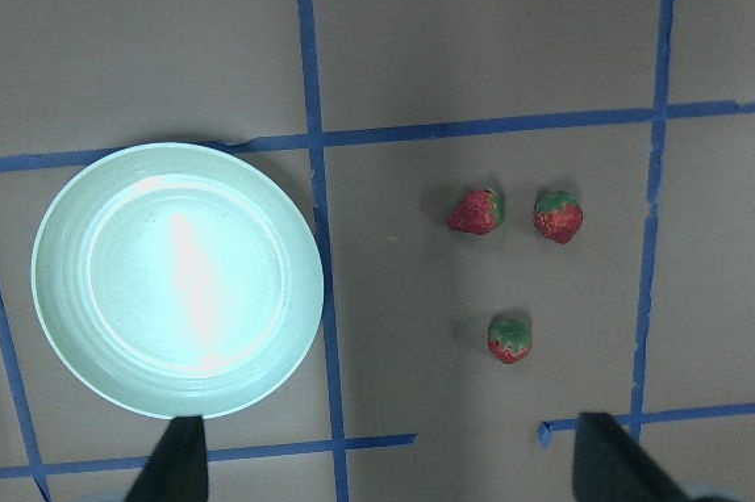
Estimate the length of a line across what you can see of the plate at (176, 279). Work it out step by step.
Real span ≈ 19.8 cm
Opposite edges: (30, 281), (322, 281)
Span in pixels = 322 - 30 = 292 px
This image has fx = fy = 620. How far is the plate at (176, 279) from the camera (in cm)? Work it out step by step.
Depth = focal length · real span / span in pixels = 620 · 19.8 / 292 = 42.0 cm
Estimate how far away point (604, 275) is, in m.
0.457
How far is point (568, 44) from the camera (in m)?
0.408
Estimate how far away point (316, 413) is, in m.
0.479
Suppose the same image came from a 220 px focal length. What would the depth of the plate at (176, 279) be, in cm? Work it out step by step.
Depth = focal length · real span / span in pixels = 220 · 19.8 / 292 = 14.9 cm
